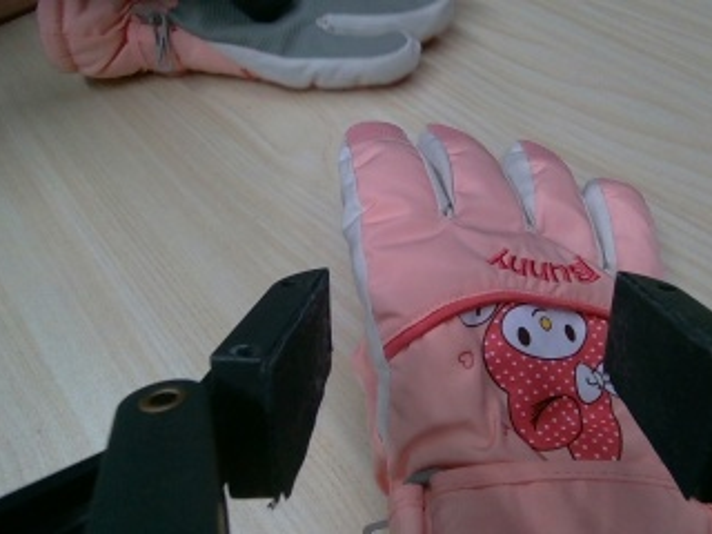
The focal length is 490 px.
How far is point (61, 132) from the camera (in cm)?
24.7
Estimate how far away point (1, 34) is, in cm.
30.1
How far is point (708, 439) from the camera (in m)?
0.066
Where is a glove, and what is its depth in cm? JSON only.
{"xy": [292, 43], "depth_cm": 24.8}
